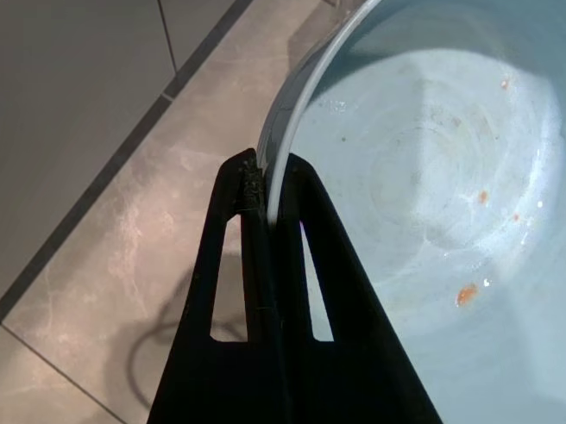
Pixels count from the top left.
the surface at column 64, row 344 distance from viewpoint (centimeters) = 63.9
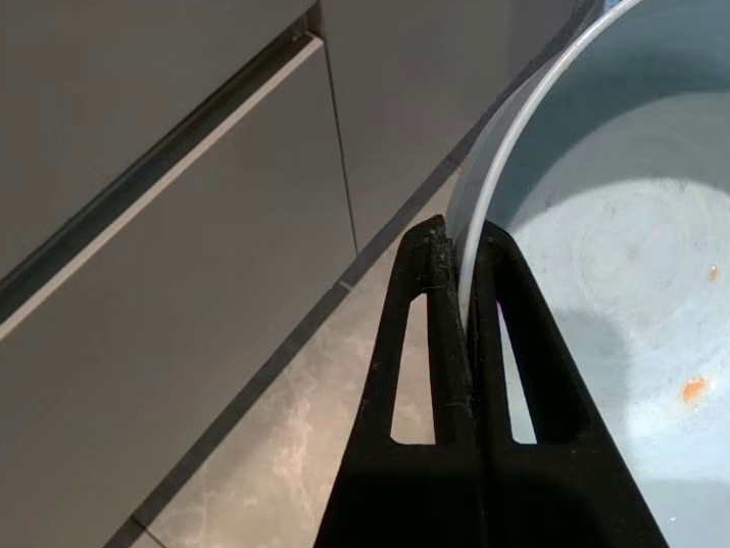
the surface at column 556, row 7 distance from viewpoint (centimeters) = 81.8
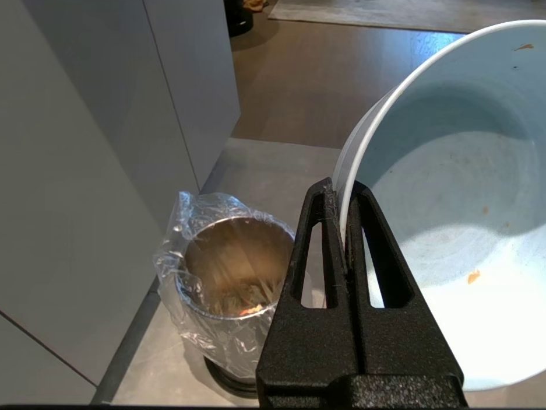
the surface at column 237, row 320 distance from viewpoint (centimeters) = 51.9
